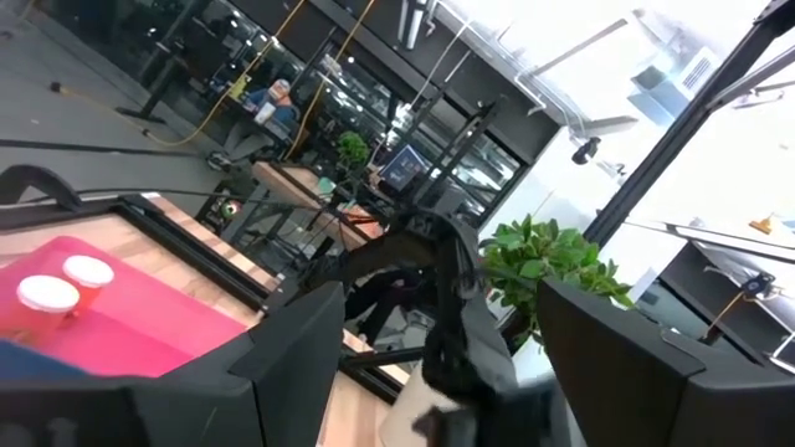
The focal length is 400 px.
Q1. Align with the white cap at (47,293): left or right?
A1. Hmm, left.

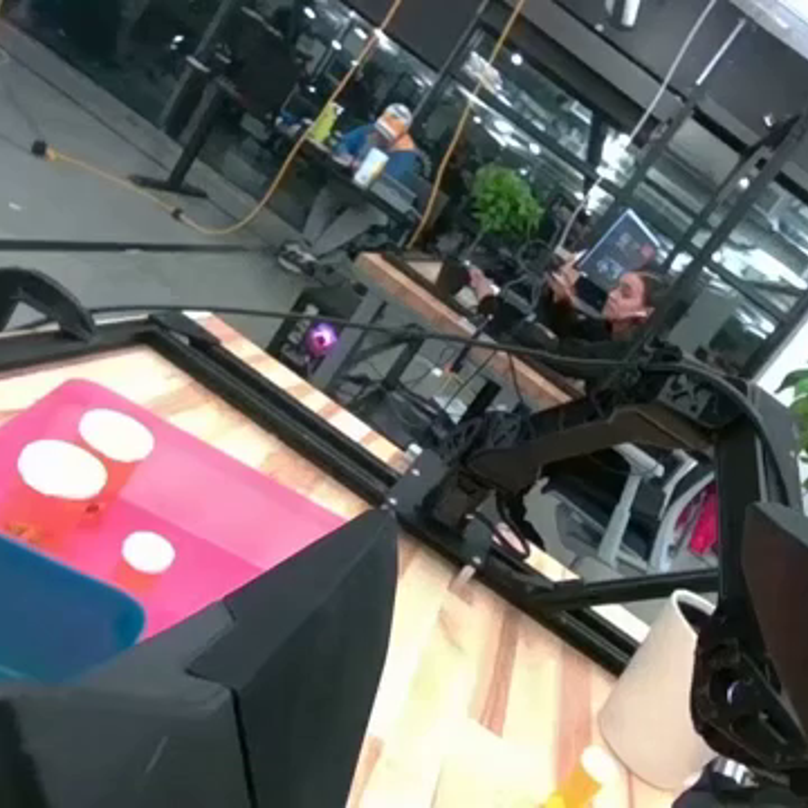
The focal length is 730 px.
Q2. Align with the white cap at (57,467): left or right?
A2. Hmm, left.

